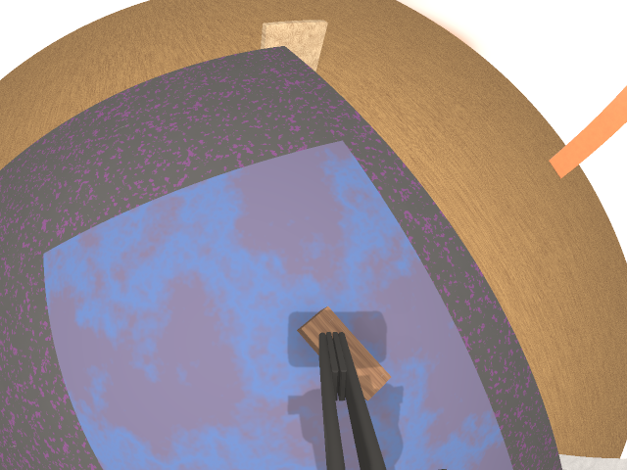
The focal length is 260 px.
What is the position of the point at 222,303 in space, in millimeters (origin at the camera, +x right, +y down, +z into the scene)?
(-86, 65, 227)

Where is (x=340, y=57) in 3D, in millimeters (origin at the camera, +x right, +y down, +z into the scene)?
(202, -1331, 1585)

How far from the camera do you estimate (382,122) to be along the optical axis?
4.309ft

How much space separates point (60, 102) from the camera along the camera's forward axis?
1.011 meters

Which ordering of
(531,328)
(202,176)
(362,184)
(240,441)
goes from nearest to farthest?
(240,441) → (202,176) → (362,184) → (531,328)

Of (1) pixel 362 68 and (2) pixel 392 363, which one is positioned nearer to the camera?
(2) pixel 392 363

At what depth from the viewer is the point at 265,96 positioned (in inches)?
14.01

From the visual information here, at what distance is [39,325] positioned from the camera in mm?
161

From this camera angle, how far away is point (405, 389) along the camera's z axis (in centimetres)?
22.1

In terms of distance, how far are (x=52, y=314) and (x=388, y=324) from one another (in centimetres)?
38.5

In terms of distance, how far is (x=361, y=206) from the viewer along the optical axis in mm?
300

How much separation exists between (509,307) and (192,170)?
1.417m

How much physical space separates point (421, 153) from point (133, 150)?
1.349m

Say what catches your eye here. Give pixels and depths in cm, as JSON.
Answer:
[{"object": "block", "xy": [360, 354], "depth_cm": 19.8}]

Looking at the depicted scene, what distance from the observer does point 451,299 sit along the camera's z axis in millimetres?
274

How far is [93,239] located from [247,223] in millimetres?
191

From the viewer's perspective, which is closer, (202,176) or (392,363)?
(392,363)

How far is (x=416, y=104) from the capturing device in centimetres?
149.3
